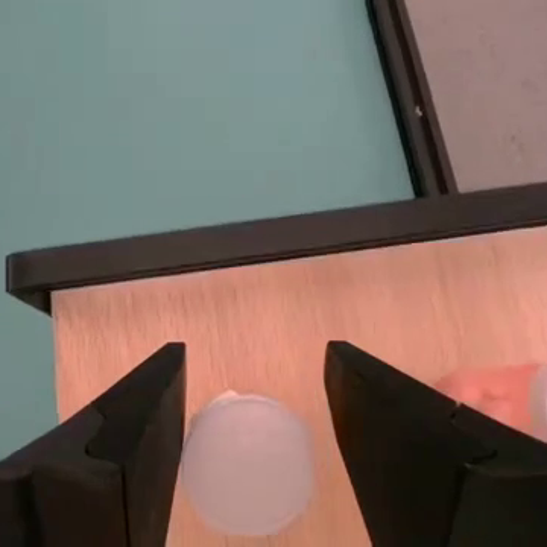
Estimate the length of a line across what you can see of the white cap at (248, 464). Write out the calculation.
True size ≈ 2.3 cm
Edges: (181, 464), (312, 464)
Size in the image = 312 - 181 = 131 px
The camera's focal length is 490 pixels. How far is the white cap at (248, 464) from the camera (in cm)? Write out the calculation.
Depth = focal length * true size / size in the image = 490 * 2.3 / 131 = 8.6 cm
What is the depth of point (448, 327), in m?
0.16
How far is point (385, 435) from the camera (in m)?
0.08
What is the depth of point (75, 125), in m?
0.35
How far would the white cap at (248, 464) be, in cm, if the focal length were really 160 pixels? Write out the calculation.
Depth = focal length * true size / size in the image = 160 * 2.3 / 131 = 2.8 cm
